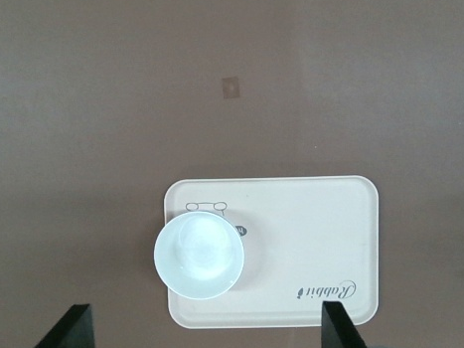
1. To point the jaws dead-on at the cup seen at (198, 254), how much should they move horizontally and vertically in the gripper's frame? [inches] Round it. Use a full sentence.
The in-plane displacement from the gripper axis to the cup seen at (198, 254) amounts to 2 in to the left and 4 in down.
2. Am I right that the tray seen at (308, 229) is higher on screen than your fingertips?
Yes.
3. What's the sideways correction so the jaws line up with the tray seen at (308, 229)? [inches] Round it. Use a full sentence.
The lateral shift required before the jaws line up with the tray seen at (308, 229) is 5 in to the right.
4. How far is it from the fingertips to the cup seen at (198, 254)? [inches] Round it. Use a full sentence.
The cup seen at (198, 254) lies roughly 15 in from the fingertips.
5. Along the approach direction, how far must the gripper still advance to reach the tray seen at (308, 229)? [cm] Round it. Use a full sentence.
Ignoring sideways offset, the tray seen at (308, 229) is ahead of the fingertips along the approach axis by 39 cm.
